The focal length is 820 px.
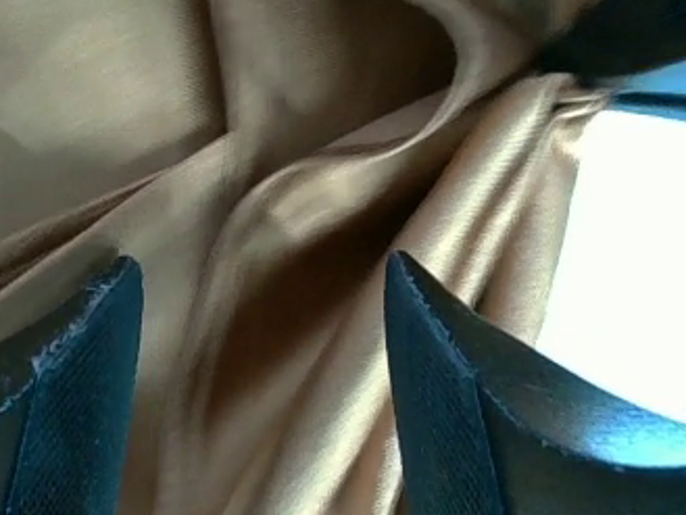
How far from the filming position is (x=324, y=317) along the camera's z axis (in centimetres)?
17.2

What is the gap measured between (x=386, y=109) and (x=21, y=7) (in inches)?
3.05

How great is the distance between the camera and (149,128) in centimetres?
14.2

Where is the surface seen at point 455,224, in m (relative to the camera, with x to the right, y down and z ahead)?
(0.023, -0.007, 0.172)

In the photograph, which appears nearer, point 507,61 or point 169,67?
point 169,67

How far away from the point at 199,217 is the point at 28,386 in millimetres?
67

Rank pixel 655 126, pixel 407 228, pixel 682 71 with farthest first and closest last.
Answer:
1. pixel 655 126
2. pixel 407 228
3. pixel 682 71

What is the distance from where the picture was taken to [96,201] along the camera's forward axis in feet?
0.452

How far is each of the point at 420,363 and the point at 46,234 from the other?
6.6 cm

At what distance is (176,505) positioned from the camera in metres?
0.161

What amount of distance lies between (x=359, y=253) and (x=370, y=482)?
0.047m

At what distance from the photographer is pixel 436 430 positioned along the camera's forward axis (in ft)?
0.357

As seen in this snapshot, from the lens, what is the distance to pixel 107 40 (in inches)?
5.22

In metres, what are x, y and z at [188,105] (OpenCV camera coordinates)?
(-0.028, -0.028, 0.145)

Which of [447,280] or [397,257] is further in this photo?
[447,280]

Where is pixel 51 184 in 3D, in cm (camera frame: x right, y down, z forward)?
(-5.0, -1.2, 13.4)

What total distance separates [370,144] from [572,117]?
54mm

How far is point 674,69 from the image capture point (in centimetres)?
15.0

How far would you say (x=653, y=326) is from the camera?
275mm

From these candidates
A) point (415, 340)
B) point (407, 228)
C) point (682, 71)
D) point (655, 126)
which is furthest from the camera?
point (655, 126)

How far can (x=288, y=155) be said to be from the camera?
15.9cm
